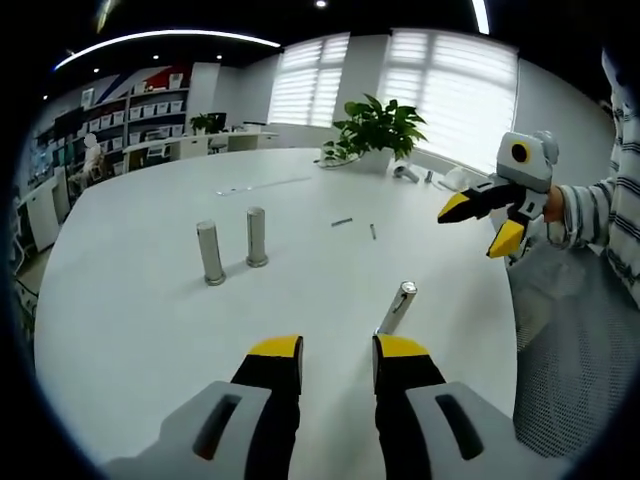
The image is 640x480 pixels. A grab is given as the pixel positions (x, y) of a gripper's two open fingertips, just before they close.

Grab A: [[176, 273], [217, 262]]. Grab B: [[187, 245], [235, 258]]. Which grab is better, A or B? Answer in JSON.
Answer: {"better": "B", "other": "slips"}

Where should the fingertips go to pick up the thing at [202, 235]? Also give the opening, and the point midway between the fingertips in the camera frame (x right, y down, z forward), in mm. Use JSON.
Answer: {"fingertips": [[191, 254], [229, 247]], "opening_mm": 42, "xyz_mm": [-125, 7, 187]}

